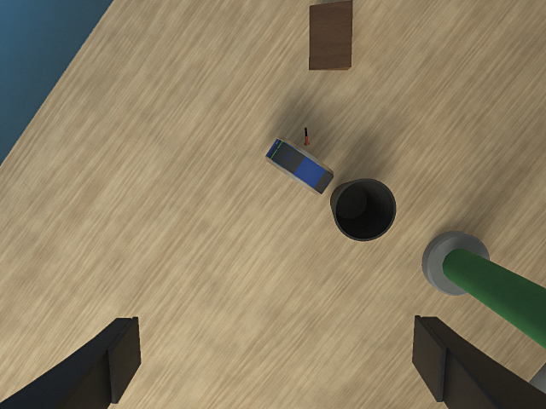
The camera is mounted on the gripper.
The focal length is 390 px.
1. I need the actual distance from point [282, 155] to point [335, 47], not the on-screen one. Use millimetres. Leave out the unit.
165
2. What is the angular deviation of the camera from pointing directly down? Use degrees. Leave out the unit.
9
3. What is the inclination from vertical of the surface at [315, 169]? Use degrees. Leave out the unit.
73
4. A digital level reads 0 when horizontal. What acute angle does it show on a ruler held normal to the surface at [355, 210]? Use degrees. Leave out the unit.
89
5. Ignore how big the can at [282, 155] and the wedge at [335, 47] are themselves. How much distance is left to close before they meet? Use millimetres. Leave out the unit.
99
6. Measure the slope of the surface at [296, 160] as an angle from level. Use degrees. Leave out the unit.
16
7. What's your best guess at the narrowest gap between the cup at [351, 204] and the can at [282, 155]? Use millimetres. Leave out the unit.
14
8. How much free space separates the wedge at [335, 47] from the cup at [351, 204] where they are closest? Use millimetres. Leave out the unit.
143
